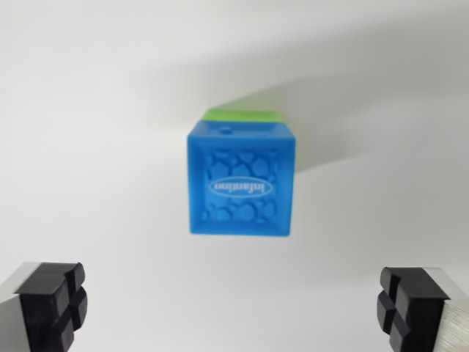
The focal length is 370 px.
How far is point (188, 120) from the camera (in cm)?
28.7
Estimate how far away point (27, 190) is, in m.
0.305
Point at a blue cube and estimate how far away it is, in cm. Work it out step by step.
Location: (239, 150)
Opposite edges: (188, 171), (293, 174)
Span in the image = sqrt((293 - 188)^2 + (174 - 171)^2) = 105 px
Actual span: about 5.2 cm
Depth = focal length * actual span / span in the image = 370 * 5.2 / 105 = 18.3 cm
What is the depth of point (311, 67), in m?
0.274
